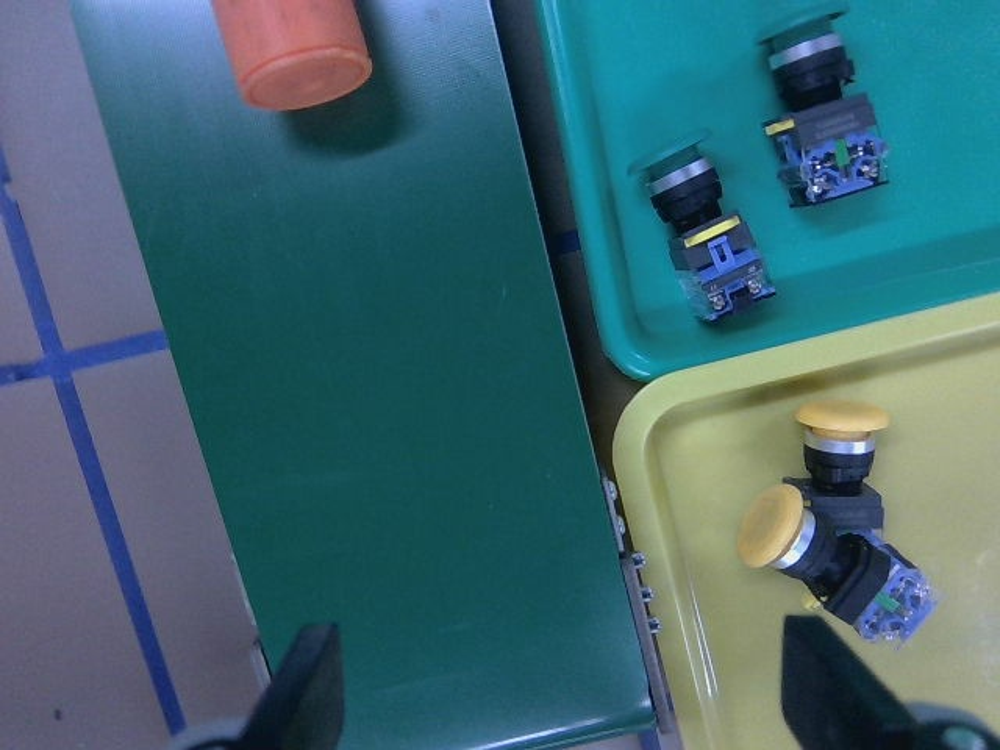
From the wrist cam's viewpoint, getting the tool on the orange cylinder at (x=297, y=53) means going up.
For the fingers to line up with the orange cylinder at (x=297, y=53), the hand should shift 7.8 centimeters left.
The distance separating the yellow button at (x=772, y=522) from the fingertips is 17.1 centimeters.
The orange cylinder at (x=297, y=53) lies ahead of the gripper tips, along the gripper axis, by 8.9 centimeters.
